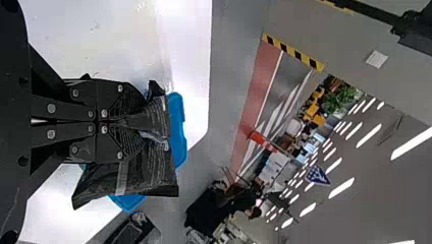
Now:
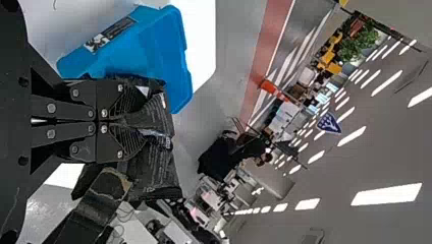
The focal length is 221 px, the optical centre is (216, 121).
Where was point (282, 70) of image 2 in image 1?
[270, 122]
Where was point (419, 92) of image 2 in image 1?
[398, 145]
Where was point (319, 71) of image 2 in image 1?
[305, 123]
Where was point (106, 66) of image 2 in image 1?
hidden
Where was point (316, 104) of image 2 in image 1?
[305, 153]
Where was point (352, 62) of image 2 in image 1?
[335, 114]
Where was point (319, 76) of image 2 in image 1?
[306, 127]
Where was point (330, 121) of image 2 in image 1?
[319, 172]
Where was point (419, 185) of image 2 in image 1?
[412, 241]
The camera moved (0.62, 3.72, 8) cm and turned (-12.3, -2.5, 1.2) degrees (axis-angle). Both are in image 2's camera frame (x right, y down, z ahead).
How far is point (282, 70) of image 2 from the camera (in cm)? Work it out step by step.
Match in image 1: (270, 122)
Lens distortion: small
Corrected for the turn = (270, 122) rotated by (12.3, 2.5, -1.2) degrees = (281, 72)
Disparity in y = 72 - 70 = 2 px, too small to triangulate
Depth ~ 617.2 cm
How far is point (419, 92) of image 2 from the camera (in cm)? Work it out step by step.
Match in image 1: (398, 145)
Lens distortion: small
Corrected for the turn = (398, 145) rotated by (12.3, 2.5, -1.2) degrees = (415, 93)
Disparity in x = 415 - 419 = -4 px, too small to triangulate
Depth ~ 434.2 cm
